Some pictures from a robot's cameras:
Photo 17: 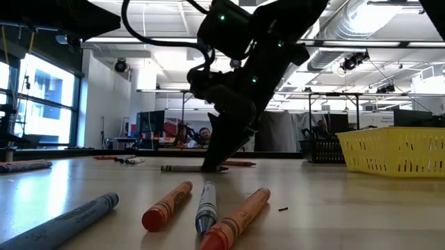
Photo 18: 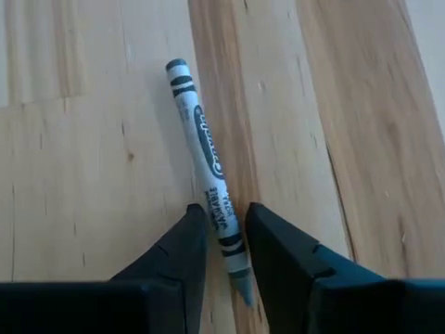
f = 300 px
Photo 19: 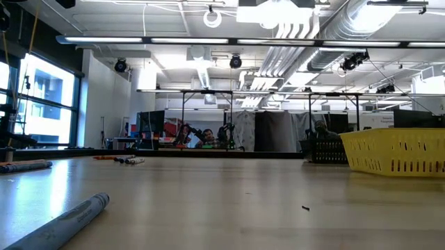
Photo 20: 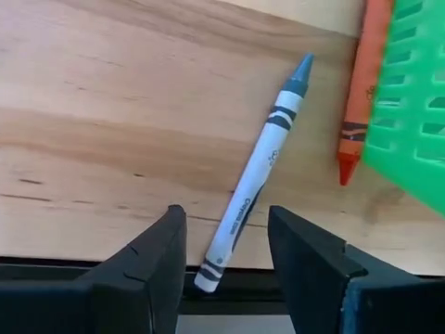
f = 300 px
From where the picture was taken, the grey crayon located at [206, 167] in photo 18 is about 11 centimetres away.
